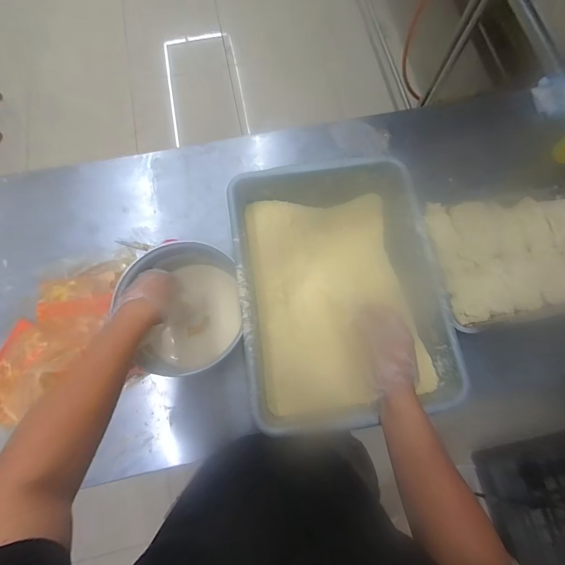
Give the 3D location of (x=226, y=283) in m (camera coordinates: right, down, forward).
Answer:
(-0.115, 0.002, 0.631)

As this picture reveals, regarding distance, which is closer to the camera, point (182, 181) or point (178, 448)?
point (178, 448)

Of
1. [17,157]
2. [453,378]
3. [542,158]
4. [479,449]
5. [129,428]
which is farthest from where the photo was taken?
[17,157]

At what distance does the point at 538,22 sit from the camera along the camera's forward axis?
92.0 centimetres

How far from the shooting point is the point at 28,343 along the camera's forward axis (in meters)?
0.595

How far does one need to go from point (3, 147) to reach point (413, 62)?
99.58 inches

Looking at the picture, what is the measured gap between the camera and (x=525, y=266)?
67.2 cm

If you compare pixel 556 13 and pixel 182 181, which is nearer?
pixel 182 181

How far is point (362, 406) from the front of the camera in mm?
479

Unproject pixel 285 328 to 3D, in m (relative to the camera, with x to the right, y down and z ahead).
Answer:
(0.005, 0.083, 0.561)

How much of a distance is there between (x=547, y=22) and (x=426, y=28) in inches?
25.65

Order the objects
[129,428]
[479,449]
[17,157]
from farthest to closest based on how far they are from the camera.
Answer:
[17,157]
[479,449]
[129,428]

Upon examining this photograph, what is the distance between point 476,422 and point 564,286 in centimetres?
104.1

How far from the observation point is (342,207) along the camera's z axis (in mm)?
682

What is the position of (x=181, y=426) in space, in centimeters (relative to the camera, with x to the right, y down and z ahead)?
(-20.0, 28.4, 60.9)

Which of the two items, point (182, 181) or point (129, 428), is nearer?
point (129, 428)

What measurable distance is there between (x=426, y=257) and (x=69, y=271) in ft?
2.394

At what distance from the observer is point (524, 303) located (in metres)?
0.657

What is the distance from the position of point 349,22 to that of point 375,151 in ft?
6.216

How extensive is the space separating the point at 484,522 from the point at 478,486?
1262mm

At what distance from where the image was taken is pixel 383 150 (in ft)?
2.507

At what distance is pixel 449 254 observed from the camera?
0.648 metres

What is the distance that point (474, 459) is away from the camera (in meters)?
1.405
